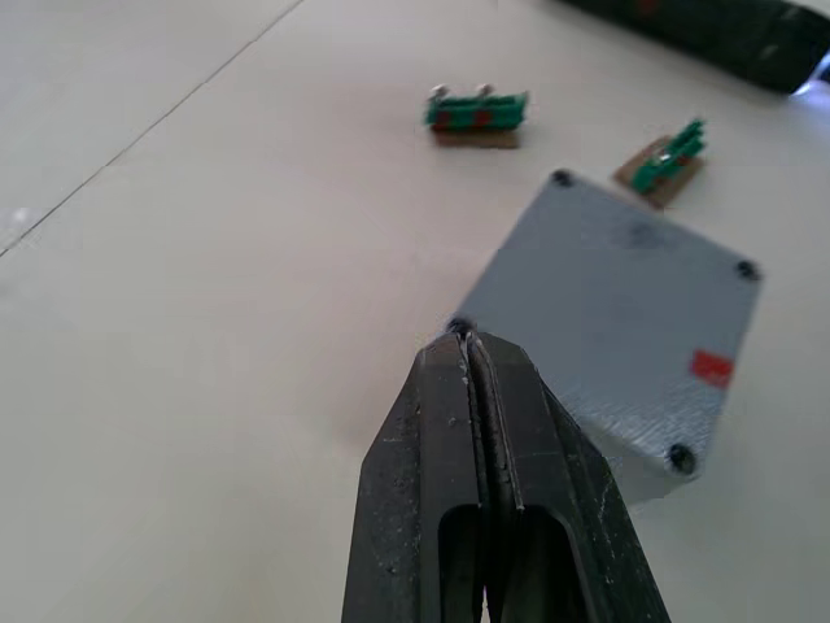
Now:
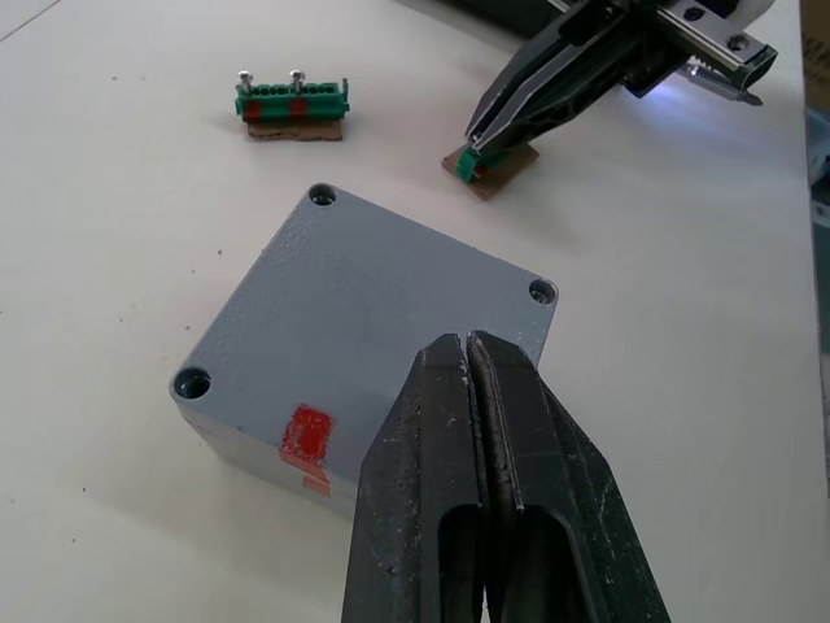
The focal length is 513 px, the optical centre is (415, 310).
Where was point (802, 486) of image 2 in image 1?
out of view
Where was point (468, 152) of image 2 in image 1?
[648, 165]
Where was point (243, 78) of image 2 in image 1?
[438, 91]
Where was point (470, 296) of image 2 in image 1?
[694, 288]
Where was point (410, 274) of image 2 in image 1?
[637, 265]
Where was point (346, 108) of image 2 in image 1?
[521, 119]
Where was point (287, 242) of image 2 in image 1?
[526, 232]
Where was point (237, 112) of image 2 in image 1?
[427, 121]
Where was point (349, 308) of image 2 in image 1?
[587, 292]
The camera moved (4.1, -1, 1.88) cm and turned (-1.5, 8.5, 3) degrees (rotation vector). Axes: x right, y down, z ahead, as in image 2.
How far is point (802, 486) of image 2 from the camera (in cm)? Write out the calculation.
In image 1: out of view, so can't triangulate
Depth: about 18.3 cm
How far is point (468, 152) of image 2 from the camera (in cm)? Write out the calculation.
In image 1: (648, 165)
Lens distortion: small
Without the rotation = (648, 165) rotated by (1.5, -8.5, -3) degrees = (555, 149)
Shift in x = 555 - 468 = 87 px
Pixels from centre = 555 - 415 = 140 px
Depth = (focal length * move right - pixels from centre * move ahead) / shift = (513 * 4.1 - 140 * 1.88) / 87 = (2103.3 - 263.2) / 87 = 1840.1 / 87 = 21.2 cm
